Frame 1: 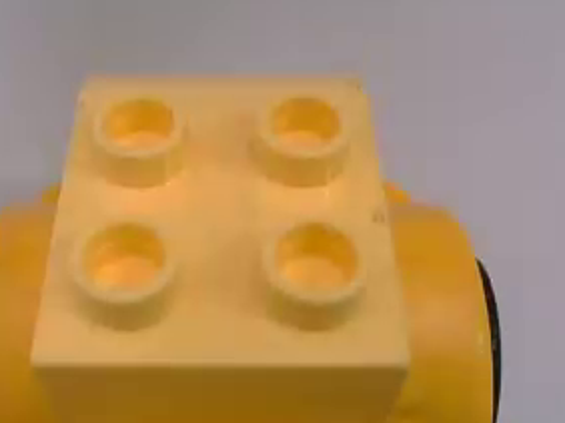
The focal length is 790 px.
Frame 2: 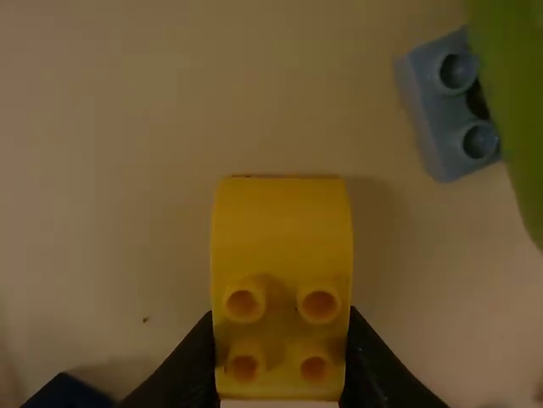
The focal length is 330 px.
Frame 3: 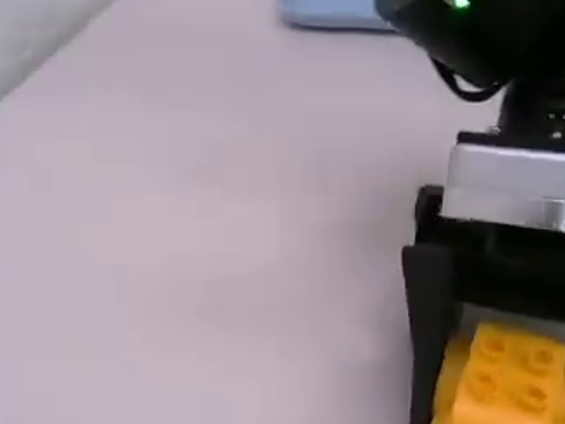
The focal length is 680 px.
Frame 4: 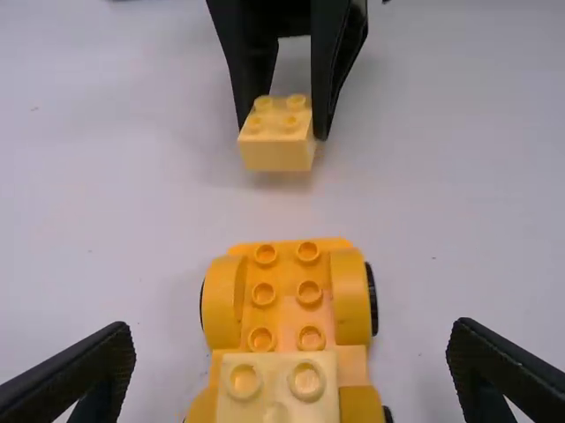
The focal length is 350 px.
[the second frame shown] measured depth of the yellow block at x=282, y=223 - 7.2 centimeters.
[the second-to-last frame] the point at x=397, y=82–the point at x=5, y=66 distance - 32.6 centimeters.
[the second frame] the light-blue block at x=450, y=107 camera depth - 8.3 centimeters.
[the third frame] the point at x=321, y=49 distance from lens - 56.7 centimeters.
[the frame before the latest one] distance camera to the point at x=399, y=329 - 32.6 centimeters.
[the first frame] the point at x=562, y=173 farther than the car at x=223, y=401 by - 6.6 centimeters.
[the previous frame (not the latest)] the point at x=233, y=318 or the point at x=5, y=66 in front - The point at x=233, y=318.
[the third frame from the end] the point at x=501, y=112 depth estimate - 6.1 centimeters.
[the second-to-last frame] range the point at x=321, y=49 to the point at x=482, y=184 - 37.0 centimeters.
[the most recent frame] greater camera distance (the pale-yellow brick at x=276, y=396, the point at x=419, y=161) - The point at x=419, y=161.
